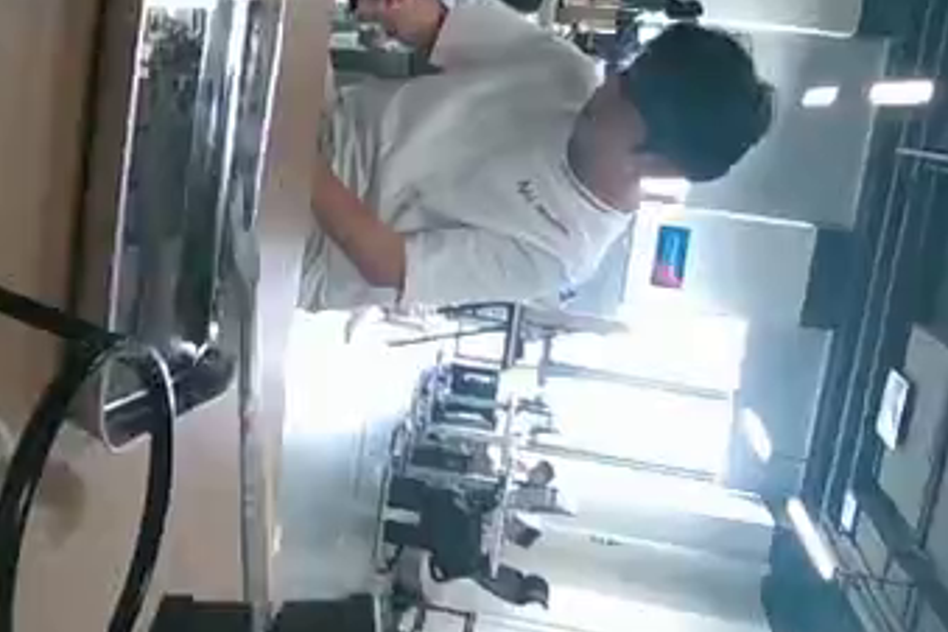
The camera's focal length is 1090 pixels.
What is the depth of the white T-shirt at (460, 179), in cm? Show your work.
True size ≈ 47.1 cm
Edge pixels: (450, 7), (468, 301)
Size in the image = √((468 − 450)² + (301 − 7)²) = 295 px
Distance = focal length × true size ÷ size in the image = 1090 × 47.1 ÷ 295 = 174.0 cm
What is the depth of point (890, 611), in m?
5.250
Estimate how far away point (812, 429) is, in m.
5.737
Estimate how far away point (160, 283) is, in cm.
57.4
